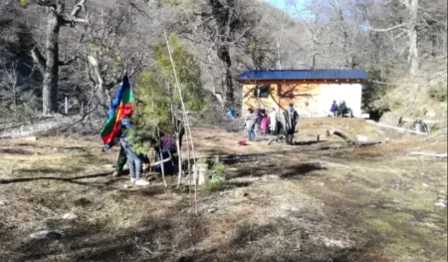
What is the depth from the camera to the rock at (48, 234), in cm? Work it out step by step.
Edges: (28, 235), (63, 234)
True size parallel to the image plane ≈ 40.9 cm
Size in the image = √((63 - 28)² + (235 - 234)²) = 35 px
Focal length ≈ 470 px
Distance = focal length × true size / size in the image = 470 × 40.9 / 35 = 549.2 cm
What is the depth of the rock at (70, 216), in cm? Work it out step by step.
Edges: (62, 216), (77, 216)
True size parallel to the image plane ≈ 20.9 cm
Size in the image = 77 - 62 = 15 px
Distance = focal length × true size / size in the image = 470 × 20.9 / 15 = 654.9 cm
